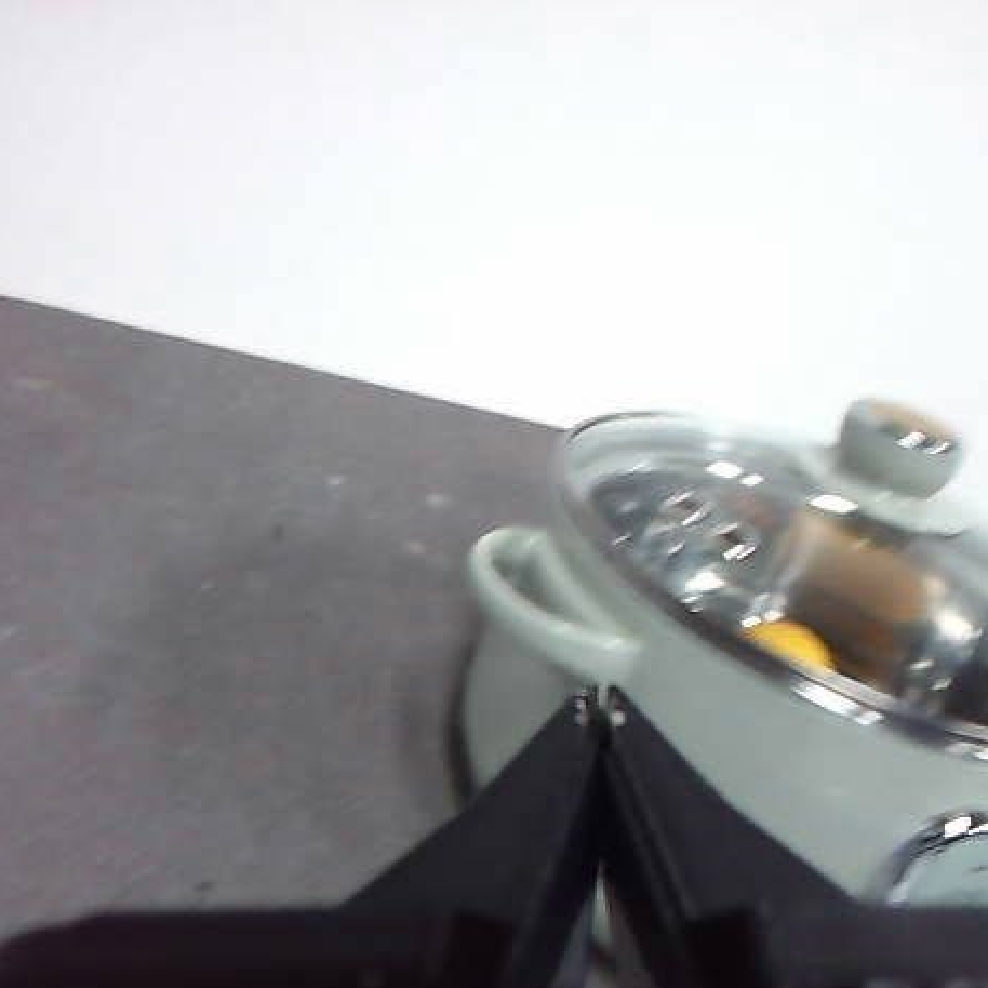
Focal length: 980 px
**Question:** how much left or right till im lined up with the lid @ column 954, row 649
(in centimetres)
**Answer:** Right by 16.1cm.

**Question:** Does the TCP fall short of the lid after 10cm along its heading? Return a boolean.
**Answer:** True

